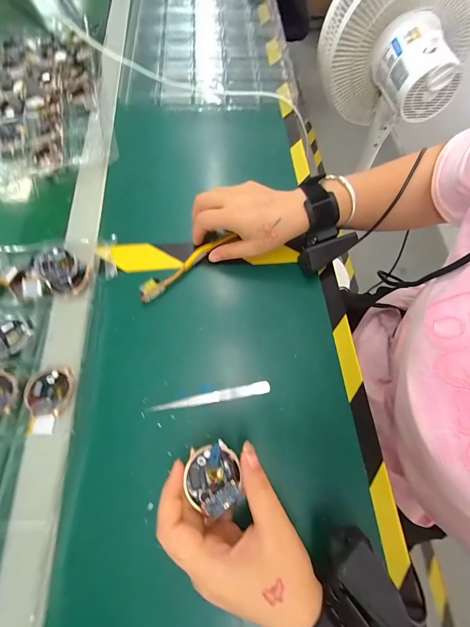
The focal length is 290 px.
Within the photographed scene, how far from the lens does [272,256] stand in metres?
0.366

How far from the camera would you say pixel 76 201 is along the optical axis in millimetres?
385

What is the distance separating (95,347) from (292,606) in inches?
10.94

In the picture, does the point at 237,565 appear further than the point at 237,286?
No

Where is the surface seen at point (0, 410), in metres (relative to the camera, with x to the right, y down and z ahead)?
(-0.229, 0.095, 0.280)

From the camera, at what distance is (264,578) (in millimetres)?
181

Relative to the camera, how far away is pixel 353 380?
1.011 ft

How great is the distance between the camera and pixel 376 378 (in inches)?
15.29

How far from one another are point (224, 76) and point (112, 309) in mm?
464

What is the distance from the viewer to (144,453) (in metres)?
0.280

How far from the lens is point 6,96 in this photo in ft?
1.588

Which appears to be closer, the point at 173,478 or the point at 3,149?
the point at 173,478

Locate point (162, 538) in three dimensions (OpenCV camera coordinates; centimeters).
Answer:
(-4.7, 14.6, 18.7)

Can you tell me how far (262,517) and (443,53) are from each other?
702 mm

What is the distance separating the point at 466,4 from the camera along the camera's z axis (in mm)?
507

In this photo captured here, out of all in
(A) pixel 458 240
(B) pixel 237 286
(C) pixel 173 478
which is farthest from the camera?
(B) pixel 237 286

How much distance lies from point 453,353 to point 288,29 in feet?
5.597

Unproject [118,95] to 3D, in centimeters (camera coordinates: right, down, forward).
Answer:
(-19.6, -36.7, 48.4)

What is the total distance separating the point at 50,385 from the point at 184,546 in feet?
0.671

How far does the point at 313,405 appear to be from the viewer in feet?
1.124

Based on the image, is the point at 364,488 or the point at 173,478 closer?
the point at 173,478

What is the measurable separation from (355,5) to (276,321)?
1.866 ft

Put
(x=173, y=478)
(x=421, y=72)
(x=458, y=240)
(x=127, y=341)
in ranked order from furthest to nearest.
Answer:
(x=421, y=72), (x=127, y=341), (x=458, y=240), (x=173, y=478)
